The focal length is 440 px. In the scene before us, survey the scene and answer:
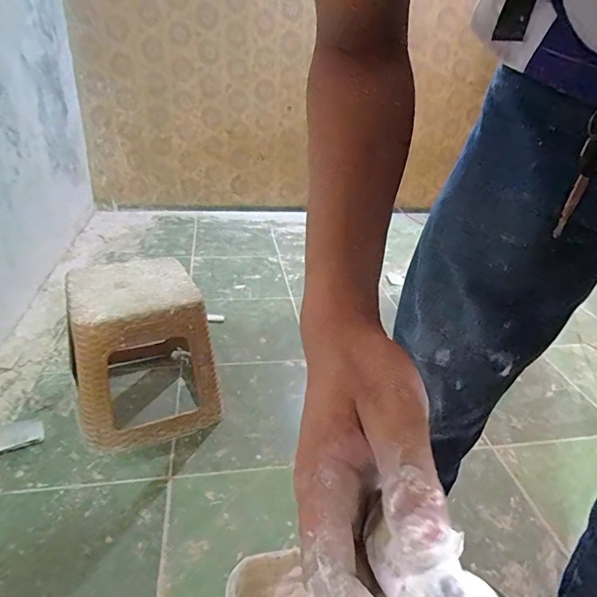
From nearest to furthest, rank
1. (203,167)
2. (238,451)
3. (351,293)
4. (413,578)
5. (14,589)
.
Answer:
1. (413,578)
2. (351,293)
3. (14,589)
4. (238,451)
5. (203,167)

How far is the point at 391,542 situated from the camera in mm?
158

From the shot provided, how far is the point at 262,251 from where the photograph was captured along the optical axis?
2.204 meters

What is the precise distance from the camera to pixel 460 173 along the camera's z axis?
448mm

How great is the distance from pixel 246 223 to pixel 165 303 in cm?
163.9

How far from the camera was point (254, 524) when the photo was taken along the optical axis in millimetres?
917

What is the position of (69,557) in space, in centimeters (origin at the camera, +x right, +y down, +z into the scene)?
(-44.3, 50.2, 85.0)

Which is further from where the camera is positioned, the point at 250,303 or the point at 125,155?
the point at 125,155

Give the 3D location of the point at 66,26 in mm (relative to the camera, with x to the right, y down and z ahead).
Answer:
(-1109, -1300, 2095)

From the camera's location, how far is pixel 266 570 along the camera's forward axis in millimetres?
257

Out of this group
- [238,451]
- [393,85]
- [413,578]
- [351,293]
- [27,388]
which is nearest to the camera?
[413,578]

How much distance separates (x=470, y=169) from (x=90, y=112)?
2513mm

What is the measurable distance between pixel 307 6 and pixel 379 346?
8.187ft

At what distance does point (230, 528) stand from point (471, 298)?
0.741 meters

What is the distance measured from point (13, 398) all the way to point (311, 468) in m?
1.338

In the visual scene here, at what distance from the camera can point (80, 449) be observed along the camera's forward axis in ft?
3.477

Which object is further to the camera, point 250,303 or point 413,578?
point 250,303

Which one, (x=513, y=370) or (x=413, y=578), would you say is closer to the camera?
(x=413, y=578)

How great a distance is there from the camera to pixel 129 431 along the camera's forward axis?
107.9cm

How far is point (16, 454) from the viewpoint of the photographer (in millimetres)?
1051

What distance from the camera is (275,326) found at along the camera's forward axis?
1626 mm

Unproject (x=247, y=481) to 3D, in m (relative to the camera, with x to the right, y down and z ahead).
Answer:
(-0.118, 0.423, 1.014)

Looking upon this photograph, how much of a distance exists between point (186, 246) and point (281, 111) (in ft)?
3.101
